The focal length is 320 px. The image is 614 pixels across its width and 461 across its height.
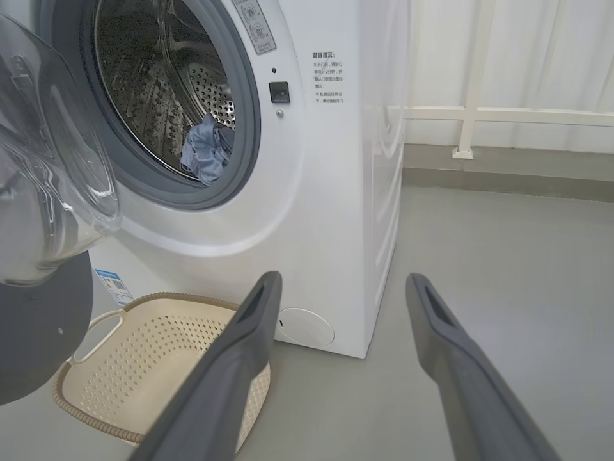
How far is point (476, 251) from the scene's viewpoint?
73.7 cm

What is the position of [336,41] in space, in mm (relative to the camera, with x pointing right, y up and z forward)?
(26, 168, 275)

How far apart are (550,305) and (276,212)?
0.57 m

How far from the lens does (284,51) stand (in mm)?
311

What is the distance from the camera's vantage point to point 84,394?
0.48 metres

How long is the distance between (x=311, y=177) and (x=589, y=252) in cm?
74.7

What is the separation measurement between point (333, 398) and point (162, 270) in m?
0.37

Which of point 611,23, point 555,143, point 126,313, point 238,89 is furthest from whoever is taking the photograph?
point 555,143

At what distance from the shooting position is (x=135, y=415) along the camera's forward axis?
0.54 meters

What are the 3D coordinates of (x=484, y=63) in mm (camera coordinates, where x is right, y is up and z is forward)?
(505, 476, 841)

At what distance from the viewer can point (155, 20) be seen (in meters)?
0.57

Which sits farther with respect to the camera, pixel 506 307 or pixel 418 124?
pixel 418 124

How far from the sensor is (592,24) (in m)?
0.73

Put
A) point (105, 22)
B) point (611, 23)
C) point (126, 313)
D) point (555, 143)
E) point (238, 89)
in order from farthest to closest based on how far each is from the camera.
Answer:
point (555, 143)
point (611, 23)
point (126, 313)
point (105, 22)
point (238, 89)

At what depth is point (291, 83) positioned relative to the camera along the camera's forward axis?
32.7 centimetres

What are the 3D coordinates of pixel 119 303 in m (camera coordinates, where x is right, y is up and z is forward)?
(-0.409, -0.160, 0.719)

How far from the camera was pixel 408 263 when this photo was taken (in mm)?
730

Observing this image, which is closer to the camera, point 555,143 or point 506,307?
point 506,307

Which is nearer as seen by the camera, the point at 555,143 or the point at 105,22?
the point at 105,22

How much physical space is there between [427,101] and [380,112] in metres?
0.72

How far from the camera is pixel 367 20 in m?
0.28

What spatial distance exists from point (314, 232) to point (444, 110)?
0.77 m

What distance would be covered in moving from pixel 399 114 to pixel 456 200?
53.7cm
